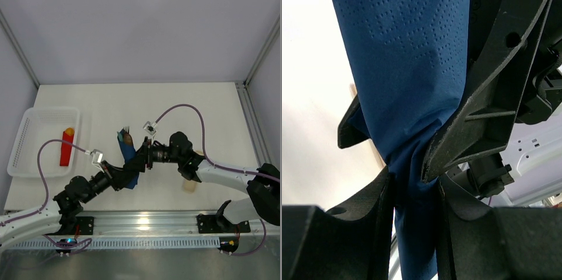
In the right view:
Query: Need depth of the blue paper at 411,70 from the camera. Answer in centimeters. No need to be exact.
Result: Approx. 9 cm
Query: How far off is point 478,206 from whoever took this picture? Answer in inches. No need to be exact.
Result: Approx. 3 in
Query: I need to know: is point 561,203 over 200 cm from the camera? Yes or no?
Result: No
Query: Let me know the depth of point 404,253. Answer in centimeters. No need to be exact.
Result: Approx. 12 cm
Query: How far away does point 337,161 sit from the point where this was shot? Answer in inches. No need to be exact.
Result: Approx. 13 in
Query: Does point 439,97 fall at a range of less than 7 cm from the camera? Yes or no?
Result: No
